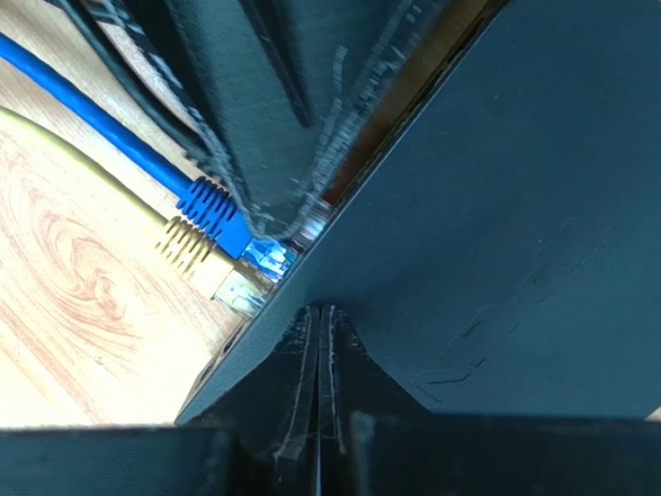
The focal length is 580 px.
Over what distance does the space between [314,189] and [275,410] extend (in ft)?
0.203

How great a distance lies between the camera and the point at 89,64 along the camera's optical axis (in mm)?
174

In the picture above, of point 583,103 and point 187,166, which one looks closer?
point 583,103

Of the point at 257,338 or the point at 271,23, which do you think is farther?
the point at 257,338

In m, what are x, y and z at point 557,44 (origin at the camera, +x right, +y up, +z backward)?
(0.049, 0.044, -0.127)

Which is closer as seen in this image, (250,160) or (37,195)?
(250,160)

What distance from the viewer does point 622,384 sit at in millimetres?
151

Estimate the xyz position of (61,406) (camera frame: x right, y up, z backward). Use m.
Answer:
(-0.101, -0.059, -0.213)

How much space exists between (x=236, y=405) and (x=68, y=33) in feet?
0.452

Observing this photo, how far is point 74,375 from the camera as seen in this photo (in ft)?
0.682

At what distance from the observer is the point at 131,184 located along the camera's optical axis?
0.599 feet

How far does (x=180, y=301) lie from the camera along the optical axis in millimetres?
193

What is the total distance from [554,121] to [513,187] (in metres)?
0.017

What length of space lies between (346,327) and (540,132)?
6.2cm

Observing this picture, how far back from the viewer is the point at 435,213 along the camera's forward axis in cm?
14.1

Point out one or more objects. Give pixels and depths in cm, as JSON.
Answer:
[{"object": "yellow plug", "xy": [201, 252], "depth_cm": 15.5}, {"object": "blue plug", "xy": [226, 221], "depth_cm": 15.2}]

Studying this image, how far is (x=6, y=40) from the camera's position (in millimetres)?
159

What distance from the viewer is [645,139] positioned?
13.1cm
